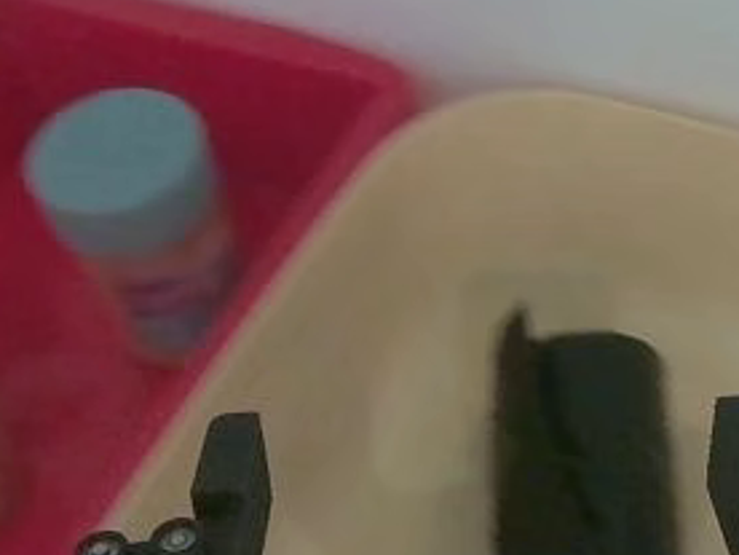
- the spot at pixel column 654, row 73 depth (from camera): 30 cm
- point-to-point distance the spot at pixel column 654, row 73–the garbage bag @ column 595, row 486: 12 cm
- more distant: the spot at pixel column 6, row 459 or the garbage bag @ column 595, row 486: the spot at pixel column 6, row 459
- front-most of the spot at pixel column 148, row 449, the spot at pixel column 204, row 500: the spot at pixel column 204, row 500
